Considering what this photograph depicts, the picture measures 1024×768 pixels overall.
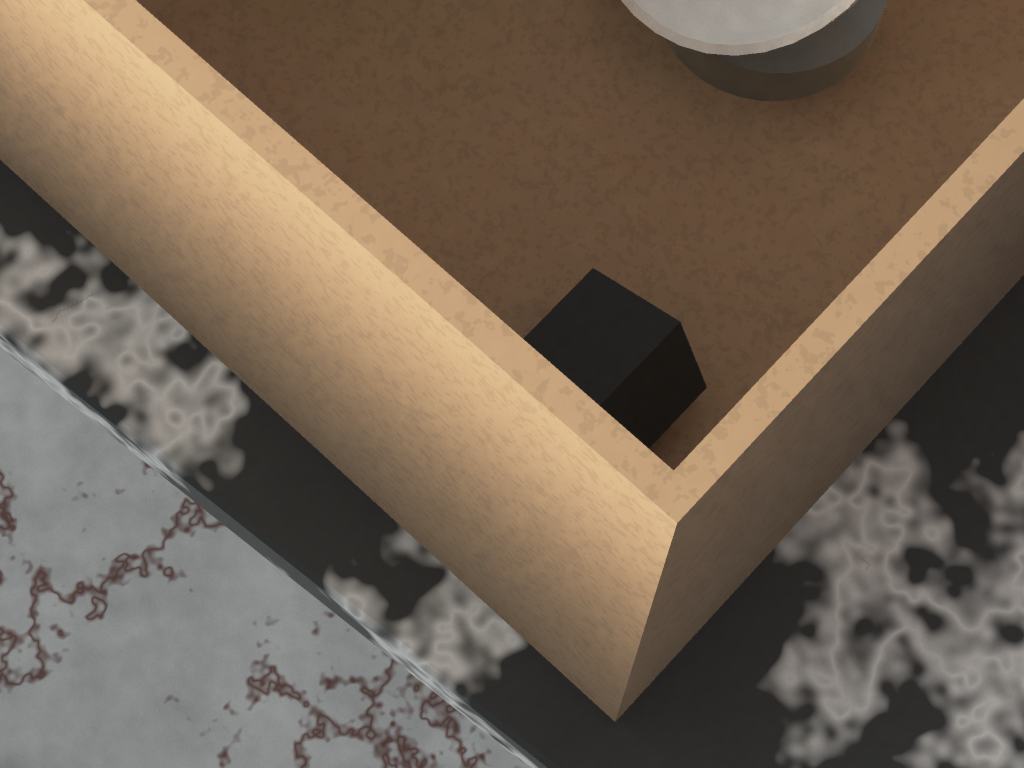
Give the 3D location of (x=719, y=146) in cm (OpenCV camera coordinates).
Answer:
(6.4, -7.3, 65.3)

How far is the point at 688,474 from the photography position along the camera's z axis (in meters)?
0.394

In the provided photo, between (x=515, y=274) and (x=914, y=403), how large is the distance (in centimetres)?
12.5

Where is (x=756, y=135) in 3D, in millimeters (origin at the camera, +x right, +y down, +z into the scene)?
(75, -76, 654)

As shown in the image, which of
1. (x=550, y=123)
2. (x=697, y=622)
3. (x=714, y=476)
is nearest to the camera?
(x=714, y=476)

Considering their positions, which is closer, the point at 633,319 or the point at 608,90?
the point at 633,319

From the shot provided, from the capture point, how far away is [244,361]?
603 mm

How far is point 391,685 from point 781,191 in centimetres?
70.7

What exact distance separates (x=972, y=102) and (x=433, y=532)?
0.722 ft

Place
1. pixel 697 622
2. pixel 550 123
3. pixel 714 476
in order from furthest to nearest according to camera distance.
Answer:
pixel 550 123 → pixel 697 622 → pixel 714 476

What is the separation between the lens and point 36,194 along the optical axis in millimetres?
650

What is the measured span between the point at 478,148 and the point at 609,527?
0.244 m

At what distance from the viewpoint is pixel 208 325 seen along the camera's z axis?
60.2 cm

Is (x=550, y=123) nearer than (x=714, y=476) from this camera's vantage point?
No

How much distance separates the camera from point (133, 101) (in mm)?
459

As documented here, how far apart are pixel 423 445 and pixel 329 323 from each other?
0.141 ft

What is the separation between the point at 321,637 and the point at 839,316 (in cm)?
93.2

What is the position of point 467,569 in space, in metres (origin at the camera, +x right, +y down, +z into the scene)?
(-0.012, 0.051, 0.590)

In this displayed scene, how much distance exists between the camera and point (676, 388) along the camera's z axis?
1.975 feet

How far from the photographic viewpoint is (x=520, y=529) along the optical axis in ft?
1.632

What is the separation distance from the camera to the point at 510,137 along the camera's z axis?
2.143 feet

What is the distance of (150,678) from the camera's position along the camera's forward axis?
1294 mm
